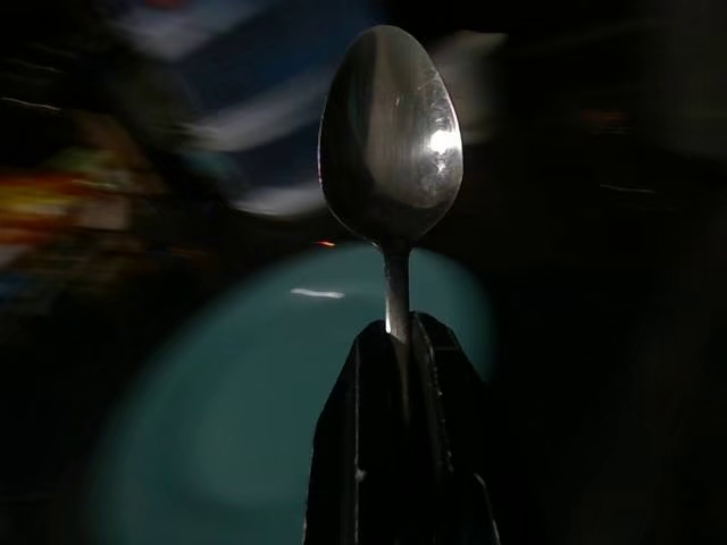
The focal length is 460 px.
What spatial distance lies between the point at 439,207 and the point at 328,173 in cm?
3.3

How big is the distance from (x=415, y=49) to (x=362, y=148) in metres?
0.031

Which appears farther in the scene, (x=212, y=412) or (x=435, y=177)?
(x=212, y=412)

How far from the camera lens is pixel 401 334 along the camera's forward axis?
0.320ft

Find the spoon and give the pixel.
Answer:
(392,131)

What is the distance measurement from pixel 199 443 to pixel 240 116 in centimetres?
33.2

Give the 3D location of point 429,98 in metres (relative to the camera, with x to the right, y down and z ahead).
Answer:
(0.019, -0.047, 0.129)

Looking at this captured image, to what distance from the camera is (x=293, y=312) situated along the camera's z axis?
0.317 metres

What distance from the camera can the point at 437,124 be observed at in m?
0.129

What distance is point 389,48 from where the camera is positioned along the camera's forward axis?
0.128 metres

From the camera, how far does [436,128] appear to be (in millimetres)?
129

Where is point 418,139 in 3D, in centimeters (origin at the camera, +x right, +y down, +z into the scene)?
(1.5, -3.6, 12.8)

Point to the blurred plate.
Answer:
(227,433)

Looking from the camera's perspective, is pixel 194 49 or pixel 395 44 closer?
pixel 395 44

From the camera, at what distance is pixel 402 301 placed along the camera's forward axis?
10.9 centimetres

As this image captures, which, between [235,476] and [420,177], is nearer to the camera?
[420,177]

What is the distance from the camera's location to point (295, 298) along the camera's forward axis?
324 millimetres

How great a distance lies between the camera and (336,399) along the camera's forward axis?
0.081 m
